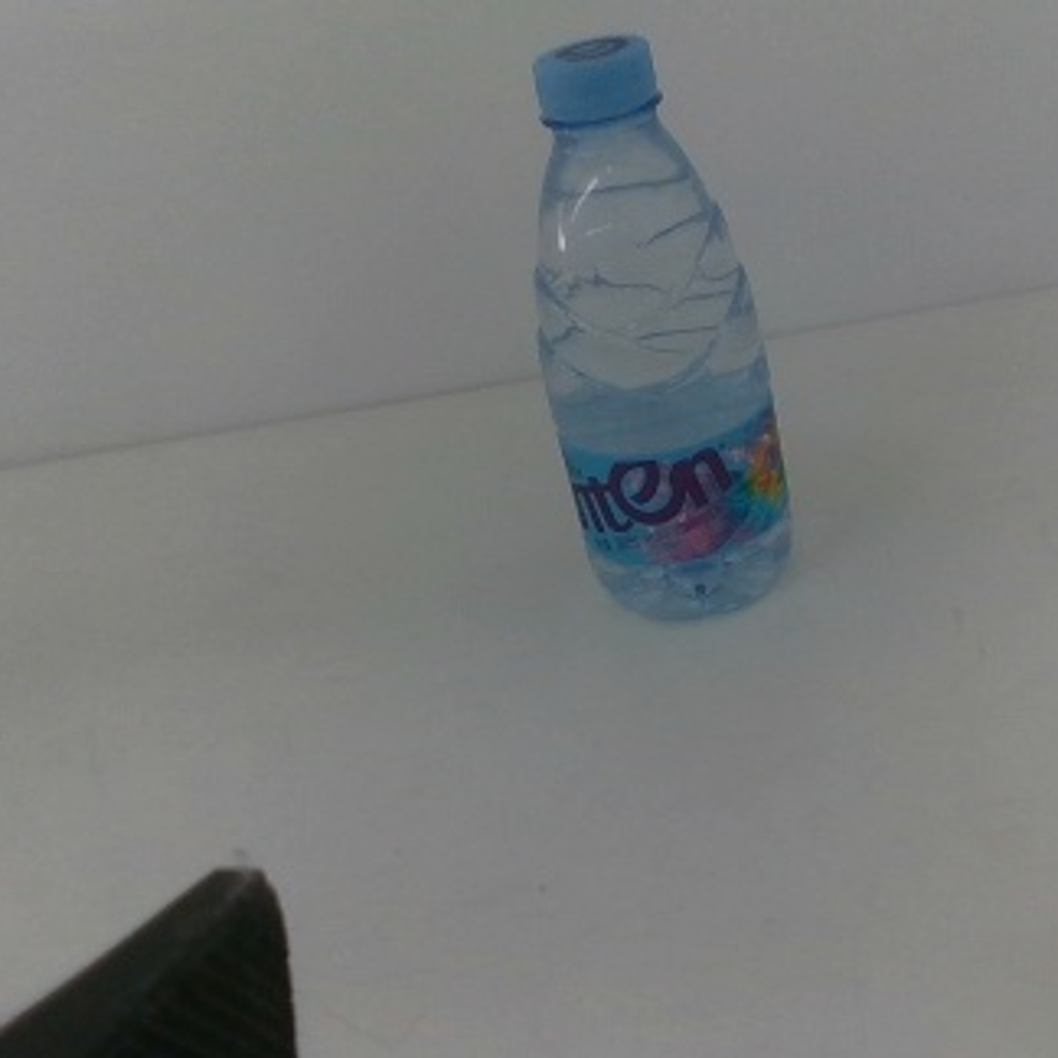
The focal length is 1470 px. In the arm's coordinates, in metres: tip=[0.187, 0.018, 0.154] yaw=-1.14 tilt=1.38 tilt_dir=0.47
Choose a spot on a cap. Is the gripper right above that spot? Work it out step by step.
Cap: at (599, 83)
Spot straight below the gripper: below the picture
Offset right in the picture ≈ -0.024 m
Offset up in the picture ≈ 0.307 m
Picture right, in the arm's axes = (cos(yaw), sin(yaw)) = (cos(-1.14), sin(-1.14)) = (0.418, -0.909)
Picture up, in the arm's axes = (-sin(yaw), cos(yaw)) = (0.909, 0.418)
Move = offset right × picture right + offset up × picture up = -0.024 × (0.418, -0.909) + 0.307 × (0.909, 0.418) = (0.269, 0.150) m
Target = tip + move = (0.187, 0.018) + (0.269, 0.150) = (0.456, 0.168) m
Length of the move = √(0.269² + 0.150²) = 0.308 m
Lined up (within 0.02 m)? 0.308 ≥ 0.02, so no
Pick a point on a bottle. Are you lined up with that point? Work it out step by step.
Bottle: at (648, 331)
Spot straight below the gripper: below the picture
Offset right in the picture ≈ -0.022 m
Offset up in the picture ≈ 0.300 m
Picture right, in the arm's axes = (cos(yaw), sin(yaw)) = (cos(-1.14), sin(-1.14)) = (0.418, -0.909)
Picture up, in the arm's axes = (-sin(yaw), cos(yaw)) = (0.909, 0.418)
Move = offset right × picture right + offset up × picture up = -0.022 × (0.418, -0.909) + 0.300 × (0.909, 0.418) = (0.264, 0.145) m
Target = tip + move = (0.187, 0.018) + (0.264, 0.145) = (0.451, 0.163) m
Length of the move = √(0.264² + 0.145²) = 0.301 m
Lined up (within 0.02 m)? 0.301 ≥ 0.02, so no
